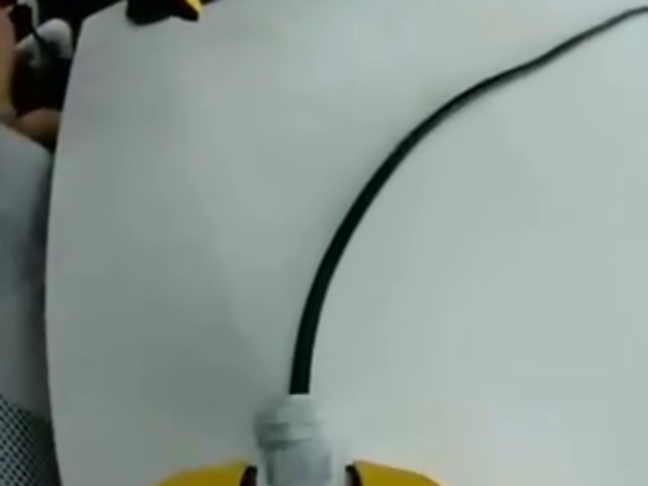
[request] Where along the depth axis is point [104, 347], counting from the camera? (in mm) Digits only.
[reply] 155
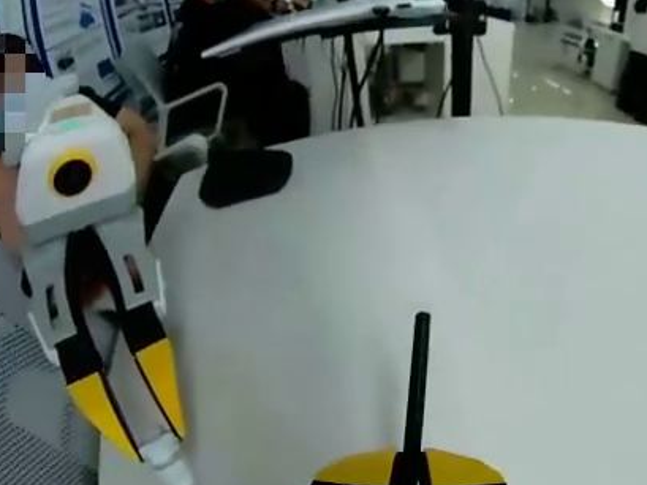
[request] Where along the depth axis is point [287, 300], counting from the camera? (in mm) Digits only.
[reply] 216
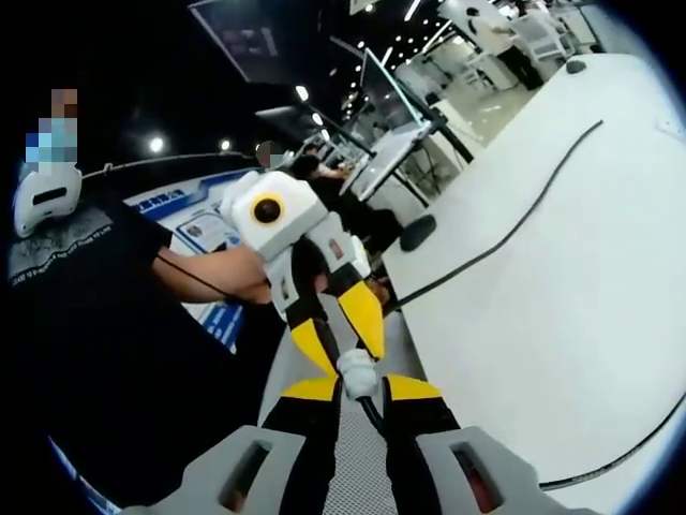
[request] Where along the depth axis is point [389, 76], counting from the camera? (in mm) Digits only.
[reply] 381
